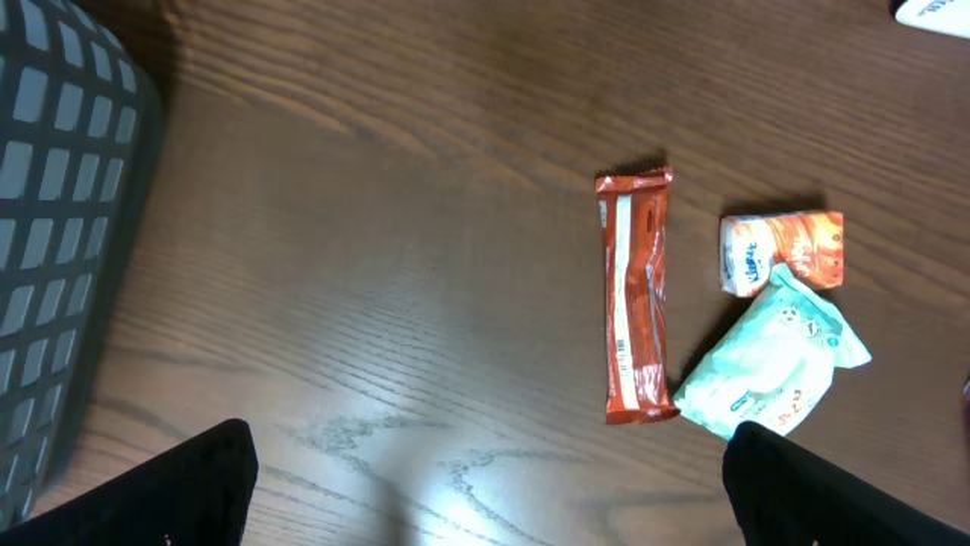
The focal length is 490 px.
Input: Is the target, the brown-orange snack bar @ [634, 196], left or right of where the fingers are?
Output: right
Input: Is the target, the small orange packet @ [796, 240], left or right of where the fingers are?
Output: right
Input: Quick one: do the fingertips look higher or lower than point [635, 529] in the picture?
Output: higher
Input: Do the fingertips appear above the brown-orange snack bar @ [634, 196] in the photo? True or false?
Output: false
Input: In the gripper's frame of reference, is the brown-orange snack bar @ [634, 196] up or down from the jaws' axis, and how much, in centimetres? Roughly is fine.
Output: down by 3 cm
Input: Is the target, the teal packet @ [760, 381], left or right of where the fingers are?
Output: right
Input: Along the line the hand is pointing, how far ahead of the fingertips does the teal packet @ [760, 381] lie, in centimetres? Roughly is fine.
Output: approx. 19 cm
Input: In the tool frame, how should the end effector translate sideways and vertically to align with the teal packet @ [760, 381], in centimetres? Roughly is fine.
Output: right by 18 cm, down by 14 cm
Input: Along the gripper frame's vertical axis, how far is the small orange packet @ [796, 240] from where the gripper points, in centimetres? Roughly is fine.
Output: down by 5 cm
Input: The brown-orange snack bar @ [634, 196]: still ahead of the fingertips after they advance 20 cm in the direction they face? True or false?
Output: true
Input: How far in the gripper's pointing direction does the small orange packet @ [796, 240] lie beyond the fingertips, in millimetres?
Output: approx. 233 mm
